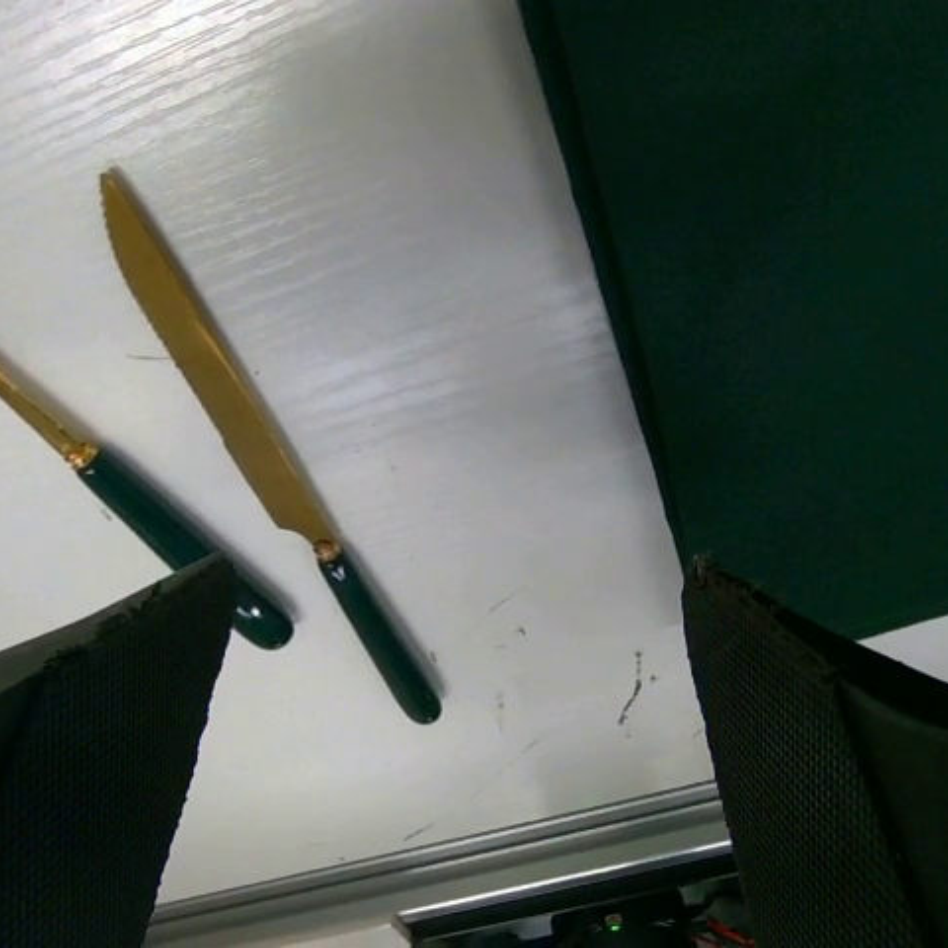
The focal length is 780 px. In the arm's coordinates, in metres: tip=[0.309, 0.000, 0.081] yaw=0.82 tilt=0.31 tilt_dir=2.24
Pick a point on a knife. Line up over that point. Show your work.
Knife: at (162, 291)
Going straight down, the gripper lands at: (452, 402)
Gap right in the image ≈ -0.068 m
Gap up in the image ≈ 0.033 m
Image right, in the arm's axes = (cos(yaw), sin(yaw)) = (cos(0.82), sin(0.82)) = (0.682, 0.731)
Image up, in the arm's axes = (-sin(yaw), cos(yaw)) = (-0.731, 0.682)
Move = gap right × image right + gap up × image up = -0.068 × (0.682, 0.731) + 0.033 × (-0.731, 0.682) = (-0.070, -0.027) m
Goal = tip + move = (0.309, 0.000) + (-0.070, -0.027) = (0.239, -0.027) m
Distance to move = √((-0.070)² + (-0.027)²) = 0.075 m
Lined up already (within 0.02 m)? 0.075 ≥ 0.02, so no
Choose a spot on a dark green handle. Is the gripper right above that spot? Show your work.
Dark green handle: at (403, 676)
Going straight down, the gripper lands at: (452, 402)
Gap right in the image ≈ -0.019 m
Gap up in the image ≈ -0.098 m
Image right, in the arm's axes = (cos(yaw), sin(yaw)) = (cos(0.82), sin(0.82)) = (0.682, 0.731)
Image up, in the arm's axes = (-sin(yaw), cos(yaw)) = (-0.731, 0.682)
Move = gap right × image right + gap up × image up = -0.019 × (0.682, 0.731) + (-0.098) × (-0.731, 0.682) = (0.059, -0.081) m
Goal = tip + move = (0.309, 0.000) + (0.059, -0.081) = (0.368, -0.081) m
Distance to move = √(0.059² + (-0.081)²) = 0.100 m
Lined up (within 0.02 m)? 0.100 ≥ 0.02, so no
